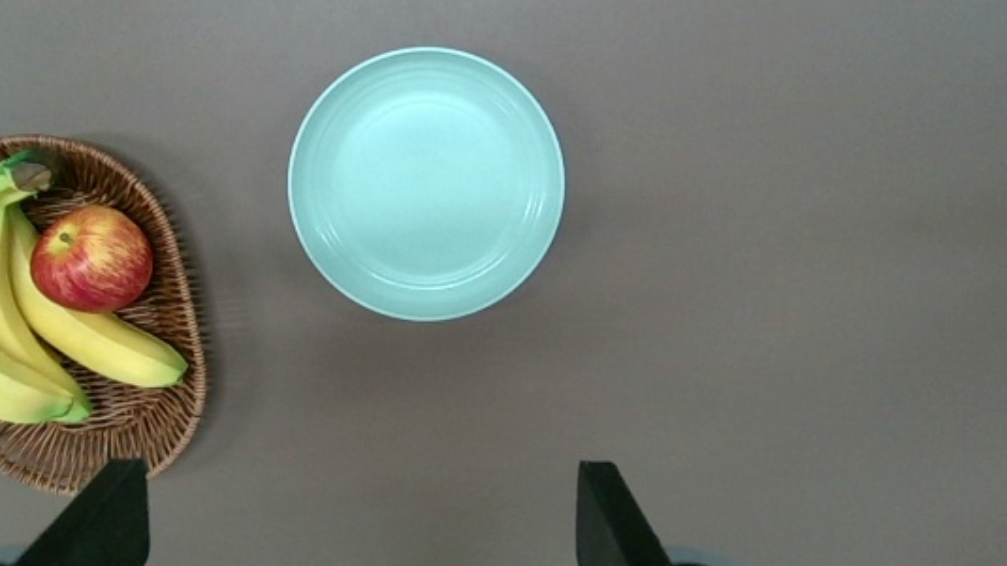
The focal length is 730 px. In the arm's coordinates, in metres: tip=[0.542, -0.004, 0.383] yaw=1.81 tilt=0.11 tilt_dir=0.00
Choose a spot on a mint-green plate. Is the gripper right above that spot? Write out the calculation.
Mint-green plate: pixel (428, 164)
Going straight down, the gripper lands at: (409, 185)
Gap right in the image ≈ 0.014 m
Gap up in the image ≈ 0.015 m
Image right, in the arm's axes = (cos(yaw), sin(yaw)) = (cos(1.81), sin(1.81)) = (-0.237, 0.972)
Image up, in the arm's axes = (-sin(yaw), cos(yaw)) = (-0.972, -0.237)
Move = gap right * image right + gap up * image up = 0.014 * (-0.237, 0.972) + 0.015 * (-0.972, -0.237) = (-0.018, 0.010) m
Goal = tip + move = (0.542, -0.004) + (-0.018, 0.010) = (0.524, 0.006) m
Length of the move = sqrt((-0.018)^2 + 0.010^2) = 0.021 m
Lined up (within 0.02 m)? 0.021 >= 0.02, so no
